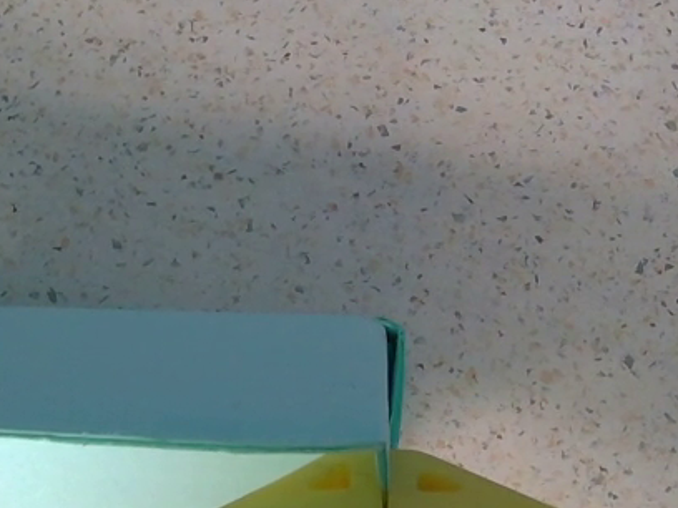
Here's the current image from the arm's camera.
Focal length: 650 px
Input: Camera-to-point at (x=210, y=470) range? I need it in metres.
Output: 0.099m.
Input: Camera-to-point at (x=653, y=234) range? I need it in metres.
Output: 0.212m.
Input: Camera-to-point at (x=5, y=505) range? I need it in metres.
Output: 0.109m.
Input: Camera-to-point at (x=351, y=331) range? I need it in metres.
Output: 0.110m.
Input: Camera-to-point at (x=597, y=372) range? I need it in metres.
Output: 0.205m.
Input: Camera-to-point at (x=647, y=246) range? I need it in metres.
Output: 0.212m.
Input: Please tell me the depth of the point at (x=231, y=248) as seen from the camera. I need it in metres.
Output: 0.220m.
